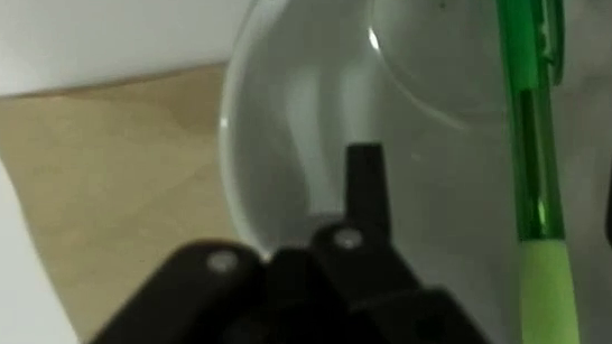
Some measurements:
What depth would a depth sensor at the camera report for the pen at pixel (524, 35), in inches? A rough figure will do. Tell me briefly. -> Roughly 7 inches from the viewpoint.
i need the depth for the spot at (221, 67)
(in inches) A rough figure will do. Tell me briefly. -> It's about 9 inches away.
